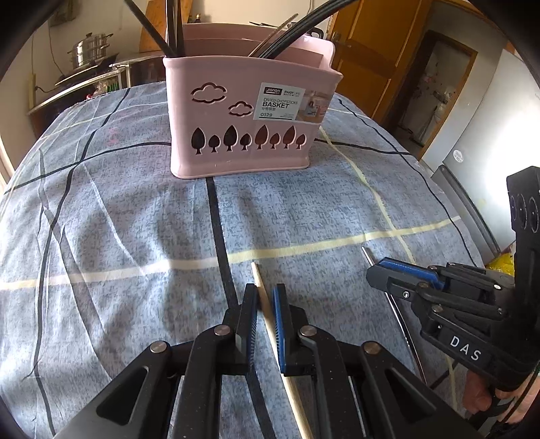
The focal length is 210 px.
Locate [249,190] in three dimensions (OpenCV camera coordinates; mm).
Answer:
(-15, -39, 175)

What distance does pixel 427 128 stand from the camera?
8.293ft

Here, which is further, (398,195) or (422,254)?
(398,195)

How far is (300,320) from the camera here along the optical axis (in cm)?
9.0

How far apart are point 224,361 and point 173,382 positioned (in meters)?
0.023

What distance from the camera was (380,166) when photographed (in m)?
0.253

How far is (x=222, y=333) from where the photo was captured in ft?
0.255

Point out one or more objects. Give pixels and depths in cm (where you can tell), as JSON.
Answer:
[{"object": "blue checked cloth", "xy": [118, 209], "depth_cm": 13.7}, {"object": "wooden chopstick", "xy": [262, 292]}]

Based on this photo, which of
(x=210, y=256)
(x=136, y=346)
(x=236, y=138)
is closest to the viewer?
(x=136, y=346)

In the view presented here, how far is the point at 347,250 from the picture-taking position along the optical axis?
161 mm

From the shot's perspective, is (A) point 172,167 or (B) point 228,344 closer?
(B) point 228,344

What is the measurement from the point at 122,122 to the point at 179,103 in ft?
0.605

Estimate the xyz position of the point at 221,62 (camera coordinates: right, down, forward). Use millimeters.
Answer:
(-31, -116, 100)

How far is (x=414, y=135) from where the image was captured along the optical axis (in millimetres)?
2647

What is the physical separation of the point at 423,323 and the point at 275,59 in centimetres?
23.0

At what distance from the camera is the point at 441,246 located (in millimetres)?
193

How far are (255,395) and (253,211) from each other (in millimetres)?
131

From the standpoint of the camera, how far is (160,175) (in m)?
0.168
